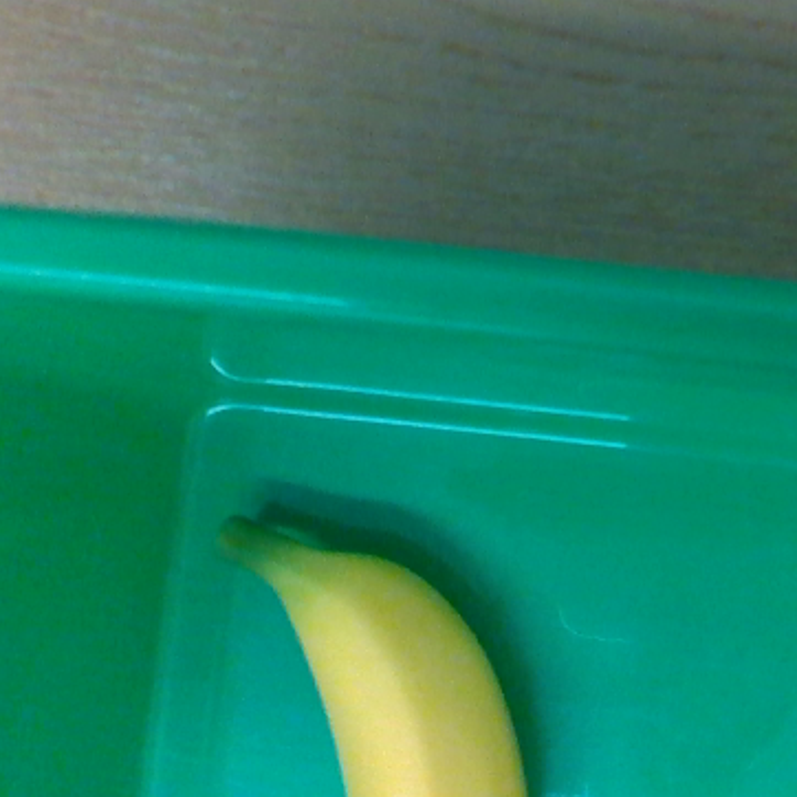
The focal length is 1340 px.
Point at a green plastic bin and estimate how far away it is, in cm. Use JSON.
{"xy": [758, 340], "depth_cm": 19.0}
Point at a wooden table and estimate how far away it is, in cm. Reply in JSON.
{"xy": [582, 23], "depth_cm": 32.3}
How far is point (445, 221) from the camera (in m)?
0.325
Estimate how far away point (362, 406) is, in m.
0.317
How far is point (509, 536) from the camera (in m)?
0.320
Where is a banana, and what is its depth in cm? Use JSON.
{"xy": [417, 703], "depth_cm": 28.8}
